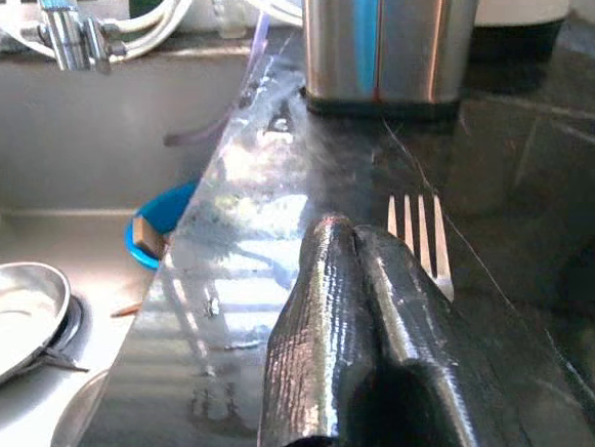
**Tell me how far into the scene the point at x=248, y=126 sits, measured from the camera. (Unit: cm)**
27.8 cm

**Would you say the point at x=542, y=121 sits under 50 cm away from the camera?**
yes

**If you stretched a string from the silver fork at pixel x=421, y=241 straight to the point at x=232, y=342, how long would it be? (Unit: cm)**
8.7 cm

